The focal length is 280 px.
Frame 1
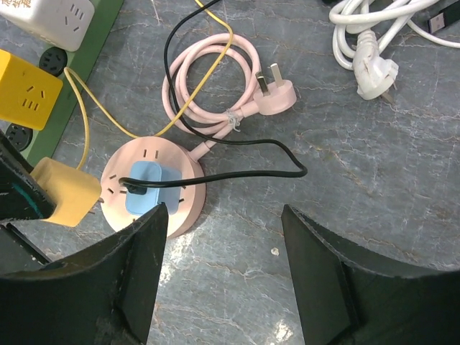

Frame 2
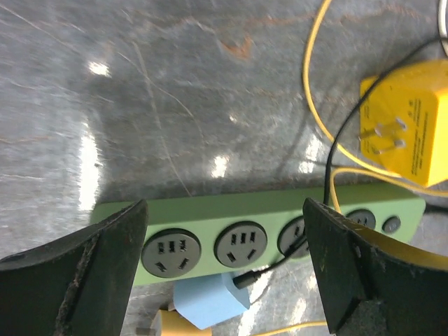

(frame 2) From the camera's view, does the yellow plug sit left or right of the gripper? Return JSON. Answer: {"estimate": "right"}
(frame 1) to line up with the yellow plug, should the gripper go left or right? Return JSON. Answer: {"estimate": "left"}
